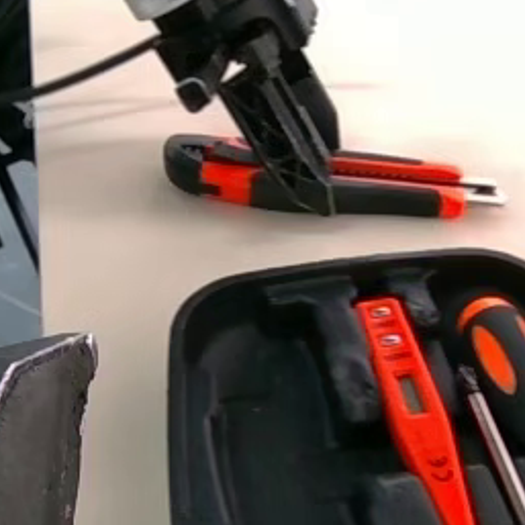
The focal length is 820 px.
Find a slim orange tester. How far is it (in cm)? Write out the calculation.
Position in the image: (413, 413)
Edge pixels: (392, 440), (450, 420)
Size in pixels = √((450 − 392)² + (440 − 420)²) = 61 px
True size ≈ 2.0 cm
Distance from the camera = focal length × true size / size in pixels = 820 × 2.0 / 61 = 26.9 cm
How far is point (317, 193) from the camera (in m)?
0.348
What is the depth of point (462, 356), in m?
0.283
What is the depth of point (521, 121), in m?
0.430
